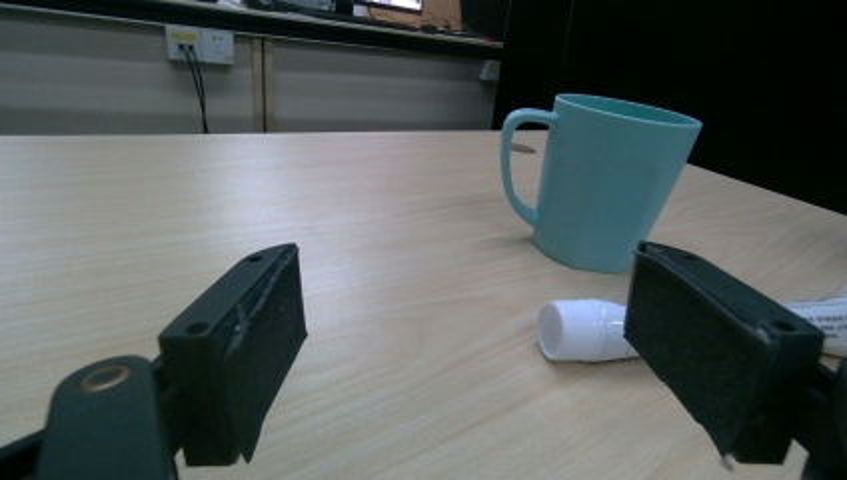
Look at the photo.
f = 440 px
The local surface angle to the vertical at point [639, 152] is 6°.
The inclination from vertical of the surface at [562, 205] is 5°.
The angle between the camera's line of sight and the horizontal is 27°.
